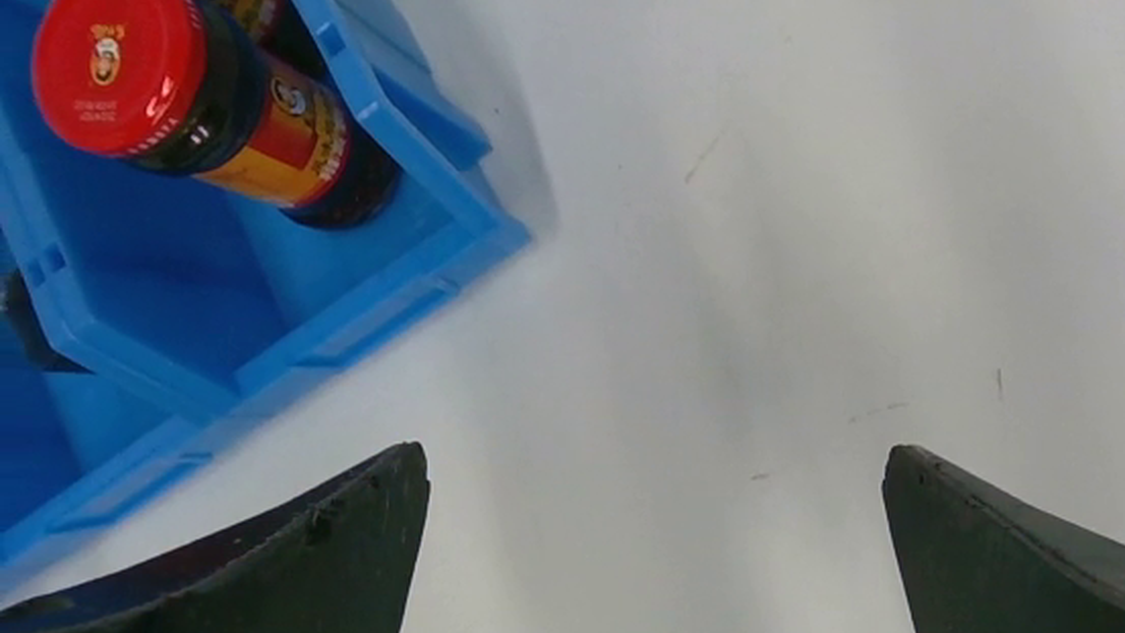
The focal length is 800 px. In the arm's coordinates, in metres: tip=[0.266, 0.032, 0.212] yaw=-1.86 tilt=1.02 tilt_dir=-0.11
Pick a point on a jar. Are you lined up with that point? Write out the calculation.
Jar: pixel (147, 76)
Where the gripper would land if lowered straight down: (787, 459)
Error right in the picture: about -0.186 m
Error up in the picture: about 0.125 m
Picture right, in the arm's axes = (cos(yaw), sin(yaw)) = (cos(-1.86), sin(-1.86)) = (-0.285, -0.958)
Picture up, in the arm's axes = (-sin(yaw), cos(yaw)) = (0.958, -0.285)
Move = error right * picture right + error up * picture up = -0.186 * (-0.285, -0.958) + 0.125 * (0.958, -0.285) = (0.173, 0.143) m
Goal = tip + move = (0.266, 0.032) + (0.173, 0.143) = (0.439, 0.175) m
Distance to move = sqrt(0.173^2 + 0.143^2) = 0.224 m
Lined up (within 0.02 m)? 0.224 >= 0.02, so no
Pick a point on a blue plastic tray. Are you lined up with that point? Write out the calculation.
Blue plastic tray: pixel (206, 310)
Where the gripper would land if lowered straight down: (787, 459)
Error right in the picture: about -0.245 m
Error up in the picture: about 0.066 m
Picture right, in the arm's axes = (cos(yaw), sin(yaw)) = (cos(-1.86), sin(-1.86)) = (-0.285, -0.958)
Picture up, in the arm's axes = (-sin(yaw), cos(yaw)) = (0.958, -0.285)
Move = error right * picture right + error up * picture up = -0.245 * (-0.285, -0.958) + 0.066 * (0.958, -0.285) = (0.133, 0.216) m
Goal = tip + move = (0.266, 0.032) + (0.133, 0.216) = (0.399, 0.248) m
Distance to move = sqrt(0.133^2 + 0.216^2) = 0.254 m
Lined up (within 0.02 m)? 0.254 >= 0.02, so no
